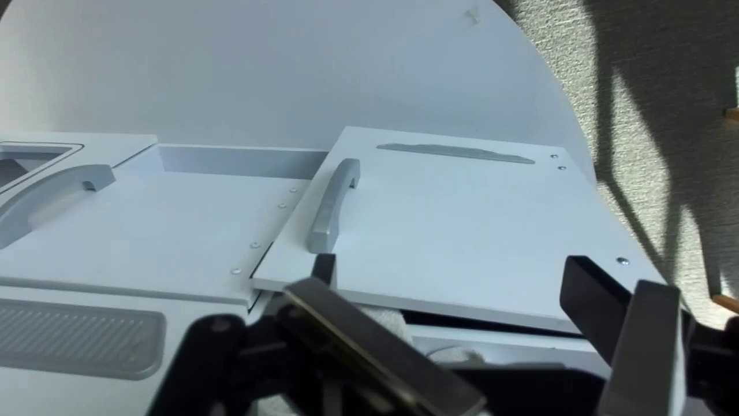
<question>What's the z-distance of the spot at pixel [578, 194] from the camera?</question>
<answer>Roughly 37.2 cm</answer>
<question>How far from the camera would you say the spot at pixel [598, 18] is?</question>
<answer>Roughly 108.2 cm</answer>
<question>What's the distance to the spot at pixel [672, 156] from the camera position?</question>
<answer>Roughly 121.8 cm</answer>
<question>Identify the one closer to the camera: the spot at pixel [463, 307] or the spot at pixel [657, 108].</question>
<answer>The spot at pixel [463, 307]</answer>
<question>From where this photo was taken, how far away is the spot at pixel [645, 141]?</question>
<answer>Roughly 121.0 cm</answer>
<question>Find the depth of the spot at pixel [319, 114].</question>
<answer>Roughly 54.6 cm</answer>
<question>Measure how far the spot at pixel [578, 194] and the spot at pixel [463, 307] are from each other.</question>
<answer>Roughly 19.9 cm</answer>
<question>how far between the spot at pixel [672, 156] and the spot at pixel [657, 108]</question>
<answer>Roughly 15.9 cm</answer>
